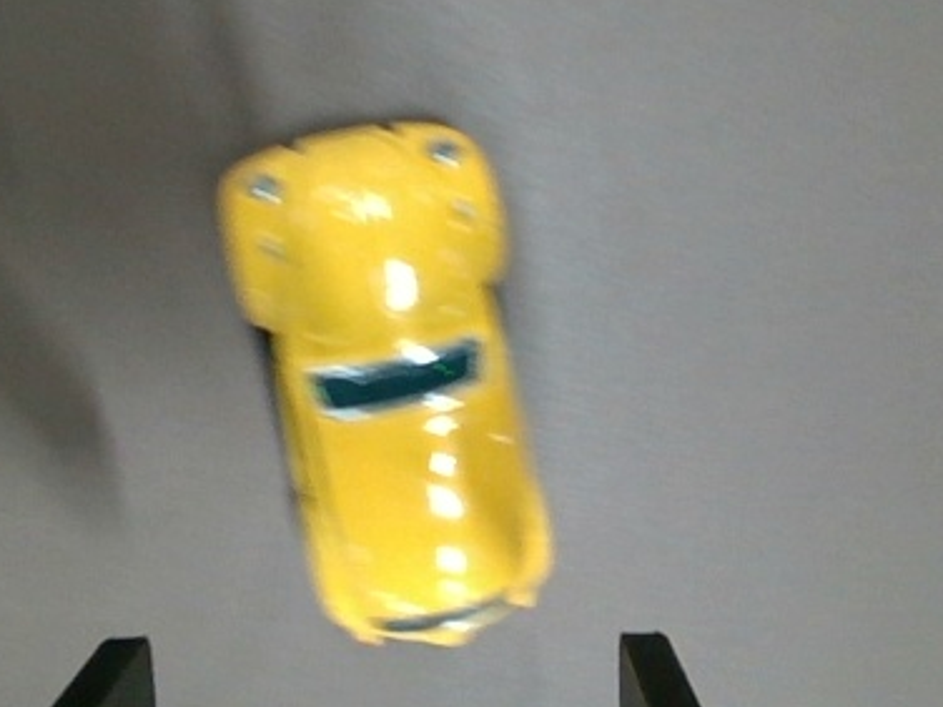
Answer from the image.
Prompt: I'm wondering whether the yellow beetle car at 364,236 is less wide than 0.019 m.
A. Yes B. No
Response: B

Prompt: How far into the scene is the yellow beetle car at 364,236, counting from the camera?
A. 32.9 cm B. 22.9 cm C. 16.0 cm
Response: C

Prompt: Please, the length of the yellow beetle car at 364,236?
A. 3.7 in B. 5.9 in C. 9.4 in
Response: A

